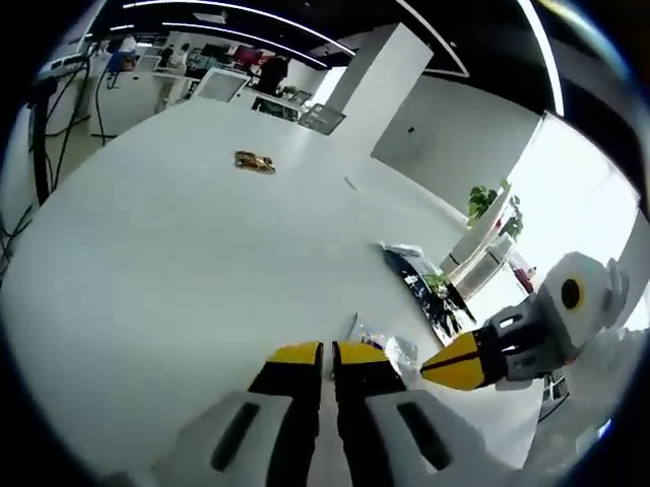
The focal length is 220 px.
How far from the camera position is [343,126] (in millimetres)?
2482

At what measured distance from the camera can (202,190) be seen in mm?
187

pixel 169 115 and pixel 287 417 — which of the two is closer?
pixel 287 417

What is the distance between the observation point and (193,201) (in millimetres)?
168

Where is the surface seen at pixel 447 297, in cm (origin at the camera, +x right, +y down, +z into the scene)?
(15.6, 7.1, 24.6)

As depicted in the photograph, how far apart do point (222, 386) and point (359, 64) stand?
3.29m

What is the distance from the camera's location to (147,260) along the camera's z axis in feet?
0.34

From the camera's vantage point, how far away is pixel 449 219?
0.81 m

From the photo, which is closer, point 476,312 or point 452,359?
point 452,359

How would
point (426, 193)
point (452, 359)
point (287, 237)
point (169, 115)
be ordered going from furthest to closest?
1. point (426, 193)
2. point (169, 115)
3. point (287, 237)
4. point (452, 359)

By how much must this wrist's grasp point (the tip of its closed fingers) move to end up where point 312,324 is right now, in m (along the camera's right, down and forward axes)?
(-0.009, 0.003, 0.012)

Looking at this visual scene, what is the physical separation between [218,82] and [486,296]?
5.623ft

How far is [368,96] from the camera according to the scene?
7.378ft

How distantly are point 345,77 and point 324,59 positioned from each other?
3.79m

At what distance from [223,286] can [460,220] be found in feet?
4.02

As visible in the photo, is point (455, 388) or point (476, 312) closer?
point (455, 388)

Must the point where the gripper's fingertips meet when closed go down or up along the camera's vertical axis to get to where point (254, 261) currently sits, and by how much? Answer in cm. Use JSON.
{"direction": "up", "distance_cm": 3.8}

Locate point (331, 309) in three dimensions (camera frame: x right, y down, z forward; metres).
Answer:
(0.002, 0.049, 0.155)

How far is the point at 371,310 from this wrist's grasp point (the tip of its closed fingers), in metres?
0.06

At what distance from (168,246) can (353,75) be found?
10.191 ft

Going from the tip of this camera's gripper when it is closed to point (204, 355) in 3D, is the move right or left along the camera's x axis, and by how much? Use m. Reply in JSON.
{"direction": "left", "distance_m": 0.062}

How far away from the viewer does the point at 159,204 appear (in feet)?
0.47

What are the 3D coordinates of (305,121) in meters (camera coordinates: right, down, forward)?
(-0.248, -1.276, 1.961)

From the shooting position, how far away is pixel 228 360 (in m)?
0.09

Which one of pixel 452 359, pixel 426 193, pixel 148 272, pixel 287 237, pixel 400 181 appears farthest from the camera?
pixel 426 193

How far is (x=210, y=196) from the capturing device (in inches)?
7.30

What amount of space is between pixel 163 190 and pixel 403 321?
0.853ft
